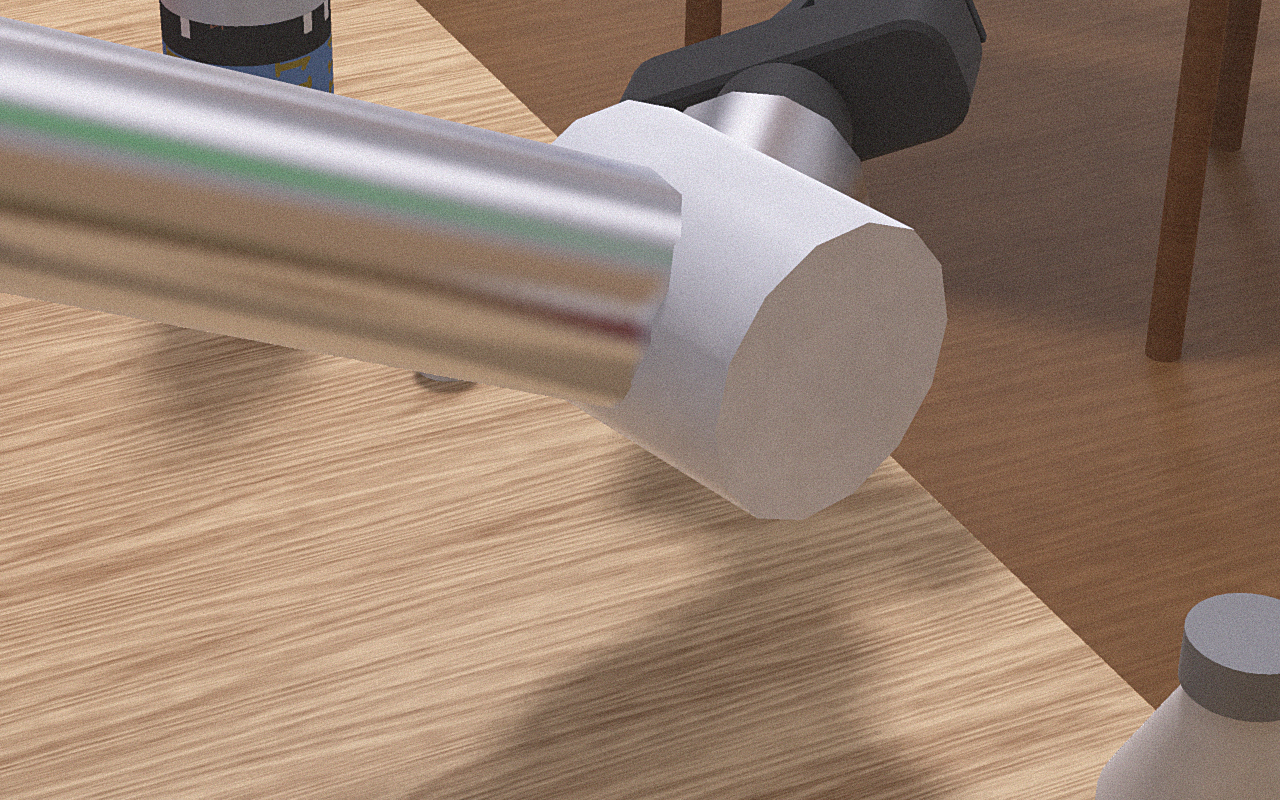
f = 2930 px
> Does the surface at x=767, y=553 or the surface at x=1242, y=590 sit farther from the camera?
a) the surface at x=767, y=553
b) the surface at x=1242, y=590
b
> The surface at x=462, y=132 — depth?
a) 78.9 centimetres
b) 47.8 centimetres
a
> Between the surface at x=869, y=284 and the surface at x=1093, y=391, which is at greater depth?
a) the surface at x=1093, y=391
b) the surface at x=869, y=284
a
> I'm checking: the surface at x=42, y=35 further than 93 centimetres from the camera?
a) Yes
b) No
b
